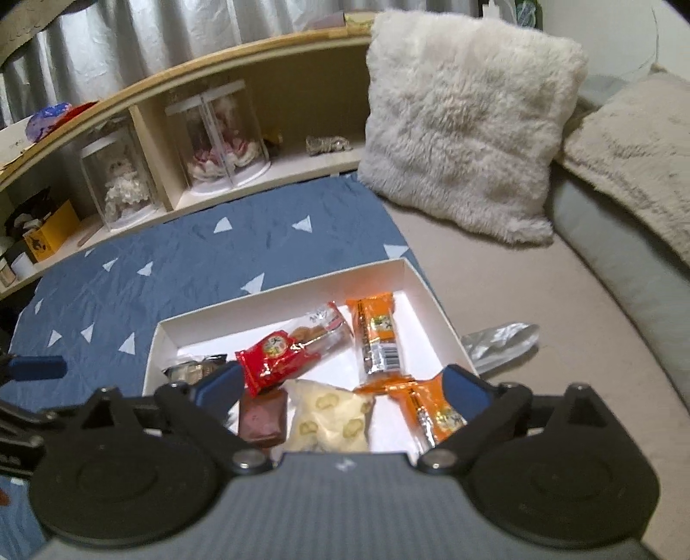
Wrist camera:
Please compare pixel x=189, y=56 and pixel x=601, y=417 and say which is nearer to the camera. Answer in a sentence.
I'd say pixel x=601, y=417.
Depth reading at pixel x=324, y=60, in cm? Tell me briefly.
Maybe 68.0 cm.
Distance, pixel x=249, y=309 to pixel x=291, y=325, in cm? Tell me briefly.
approx 5.6 cm
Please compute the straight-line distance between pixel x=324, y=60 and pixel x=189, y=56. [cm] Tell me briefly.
roughly 37.4 cm
